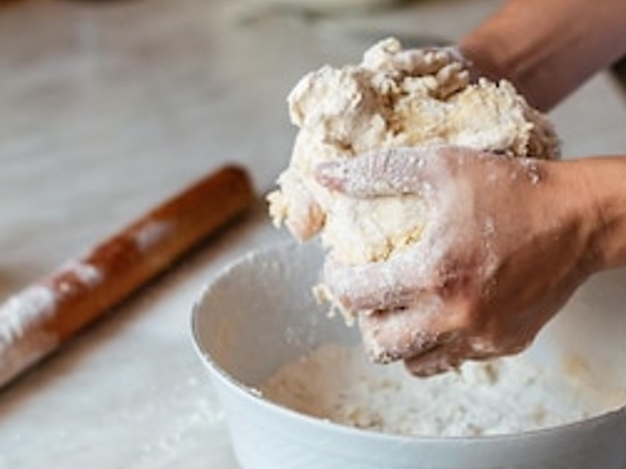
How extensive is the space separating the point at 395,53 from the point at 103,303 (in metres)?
0.37

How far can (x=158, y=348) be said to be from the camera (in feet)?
4.39

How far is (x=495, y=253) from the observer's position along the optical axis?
0.95m

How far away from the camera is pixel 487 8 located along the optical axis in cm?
205

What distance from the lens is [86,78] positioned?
184 cm

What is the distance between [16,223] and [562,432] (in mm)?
664

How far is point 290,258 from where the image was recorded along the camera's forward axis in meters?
1.27

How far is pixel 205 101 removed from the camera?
1.79m

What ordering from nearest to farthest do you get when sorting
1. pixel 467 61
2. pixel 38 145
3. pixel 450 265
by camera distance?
pixel 450 265 < pixel 467 61 < pixel 38 145

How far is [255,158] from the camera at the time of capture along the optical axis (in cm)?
166

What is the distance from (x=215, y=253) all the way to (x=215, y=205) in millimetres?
43

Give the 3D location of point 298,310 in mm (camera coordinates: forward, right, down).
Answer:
(1272, -11, 57)

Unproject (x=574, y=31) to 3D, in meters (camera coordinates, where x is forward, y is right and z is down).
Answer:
(1.29, 0.20, -0.16)

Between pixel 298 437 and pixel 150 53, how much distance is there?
93cm

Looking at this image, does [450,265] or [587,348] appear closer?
[450,265]

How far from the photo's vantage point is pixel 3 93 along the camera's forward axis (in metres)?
1.79

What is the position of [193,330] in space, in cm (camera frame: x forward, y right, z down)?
(115, -8, 7)

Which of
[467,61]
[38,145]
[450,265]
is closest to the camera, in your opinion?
[450,265]

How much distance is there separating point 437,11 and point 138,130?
0.49m

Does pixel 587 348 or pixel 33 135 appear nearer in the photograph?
pixel 587 348

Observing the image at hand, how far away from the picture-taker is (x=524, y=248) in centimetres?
96

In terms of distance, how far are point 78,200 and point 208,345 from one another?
0.44 m

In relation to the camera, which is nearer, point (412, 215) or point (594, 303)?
point (412, 215)
